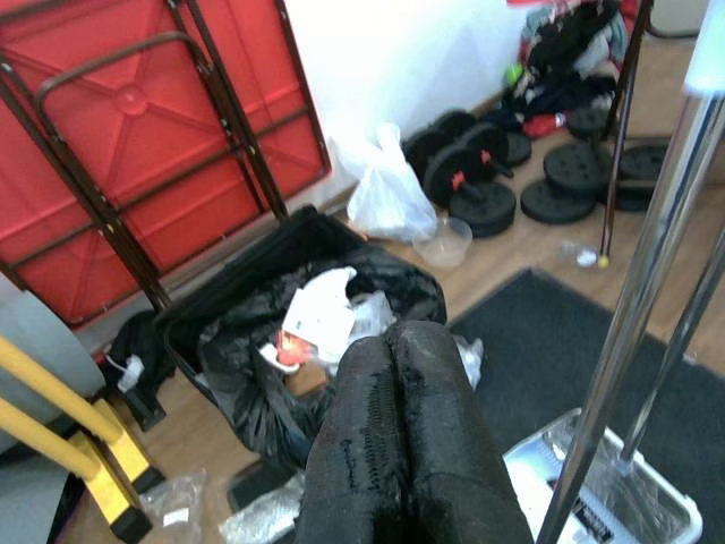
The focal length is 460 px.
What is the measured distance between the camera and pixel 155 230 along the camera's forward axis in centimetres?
104.5

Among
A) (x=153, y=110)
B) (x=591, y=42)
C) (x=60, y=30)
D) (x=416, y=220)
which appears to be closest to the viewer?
(x=60, y=30)

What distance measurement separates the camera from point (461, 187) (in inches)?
51.26

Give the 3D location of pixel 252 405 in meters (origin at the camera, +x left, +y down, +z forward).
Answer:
(0.197, 0.226, 0.763)

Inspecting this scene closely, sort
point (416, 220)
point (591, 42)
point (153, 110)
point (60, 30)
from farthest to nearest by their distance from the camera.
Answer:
point (591, 42)
point (416, 220)
point (153, 110)
point (60, 30)

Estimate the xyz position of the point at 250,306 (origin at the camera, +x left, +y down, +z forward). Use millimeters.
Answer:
(242, 74, 930)

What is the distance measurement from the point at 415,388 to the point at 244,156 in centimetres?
111.1

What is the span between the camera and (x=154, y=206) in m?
1.022

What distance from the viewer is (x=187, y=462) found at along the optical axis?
3.102 ft

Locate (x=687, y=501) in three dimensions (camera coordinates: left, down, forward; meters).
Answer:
(-0.465, 0.340, 0.672)

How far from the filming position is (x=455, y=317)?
107.3cm

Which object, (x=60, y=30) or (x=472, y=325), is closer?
(x=60, y=30)

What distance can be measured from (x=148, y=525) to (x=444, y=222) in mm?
977

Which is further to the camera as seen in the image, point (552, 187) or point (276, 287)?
point (552, 187)

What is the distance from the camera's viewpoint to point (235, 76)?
1.021m

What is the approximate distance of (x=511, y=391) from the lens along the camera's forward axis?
35.87 inches

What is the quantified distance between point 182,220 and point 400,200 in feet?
1.826

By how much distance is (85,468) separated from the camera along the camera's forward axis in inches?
35.29

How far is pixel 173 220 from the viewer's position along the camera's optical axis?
1.061 meters

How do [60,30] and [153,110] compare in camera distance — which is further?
[153,110]

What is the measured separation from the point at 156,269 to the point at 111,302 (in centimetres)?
12.4

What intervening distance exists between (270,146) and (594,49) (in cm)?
116.8

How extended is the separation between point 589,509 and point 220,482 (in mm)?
671
